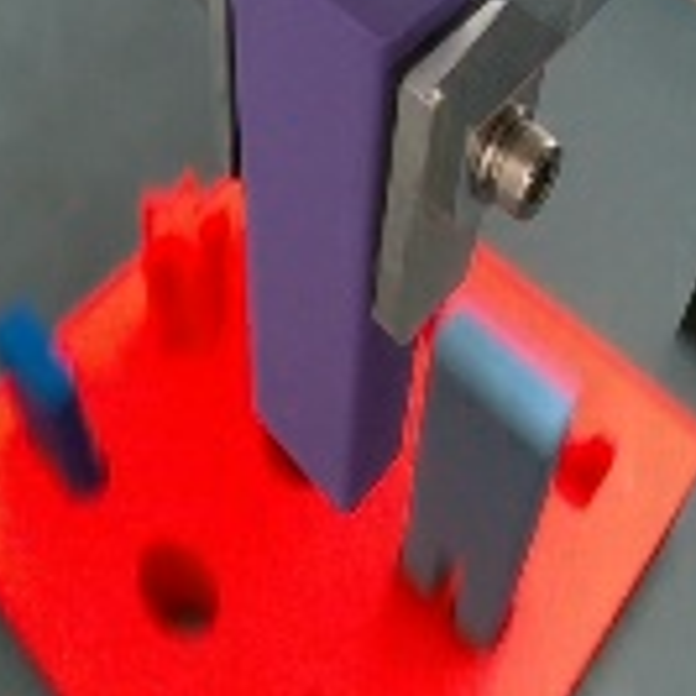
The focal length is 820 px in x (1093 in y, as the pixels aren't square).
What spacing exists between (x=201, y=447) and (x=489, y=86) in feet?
0.779

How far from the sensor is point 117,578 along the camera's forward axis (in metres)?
0.302

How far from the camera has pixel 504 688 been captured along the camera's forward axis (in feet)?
0.949

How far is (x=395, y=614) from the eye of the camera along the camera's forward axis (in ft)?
0.987

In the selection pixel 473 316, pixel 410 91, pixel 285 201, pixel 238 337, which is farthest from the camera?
pixel 238 337

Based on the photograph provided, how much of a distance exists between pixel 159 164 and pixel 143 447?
0.151 meters

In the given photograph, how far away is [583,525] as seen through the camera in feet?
1.056

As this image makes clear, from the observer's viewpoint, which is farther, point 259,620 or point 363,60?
point 259,620

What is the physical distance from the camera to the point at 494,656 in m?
0.295

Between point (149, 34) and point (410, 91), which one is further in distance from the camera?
point (149, 34)

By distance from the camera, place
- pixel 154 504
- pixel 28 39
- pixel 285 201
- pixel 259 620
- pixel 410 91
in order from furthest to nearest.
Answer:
1. pixel 28 39
2. pixel 154 504
3. pixel 259 620
4. pixel 285 201
5. pixel 410 91

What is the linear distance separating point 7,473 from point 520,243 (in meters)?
0.284

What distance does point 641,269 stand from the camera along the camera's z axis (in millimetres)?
456

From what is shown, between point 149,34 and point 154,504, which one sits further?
point 149,34

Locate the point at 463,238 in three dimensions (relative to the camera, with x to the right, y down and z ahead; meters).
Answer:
(0.019, -0.014, 0.139)

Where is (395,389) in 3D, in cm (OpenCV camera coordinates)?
(1.0, 0.7, 17.8)

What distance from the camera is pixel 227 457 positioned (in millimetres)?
330

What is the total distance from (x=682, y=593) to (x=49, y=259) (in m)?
0.320

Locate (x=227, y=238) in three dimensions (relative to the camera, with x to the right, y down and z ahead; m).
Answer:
(-0.050, -0.034, 0.337)

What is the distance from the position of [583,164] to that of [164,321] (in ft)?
0.905

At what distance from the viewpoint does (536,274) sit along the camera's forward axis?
0.452 metres

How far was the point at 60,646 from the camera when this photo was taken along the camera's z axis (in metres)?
0.288

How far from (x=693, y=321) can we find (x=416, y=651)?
21.9 centimetres
